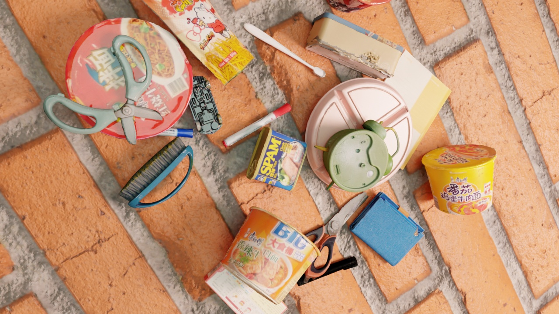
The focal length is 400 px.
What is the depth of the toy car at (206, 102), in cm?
71.3
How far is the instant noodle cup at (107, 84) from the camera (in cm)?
66.4
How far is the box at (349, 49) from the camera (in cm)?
75.1
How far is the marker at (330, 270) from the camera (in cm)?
80.4
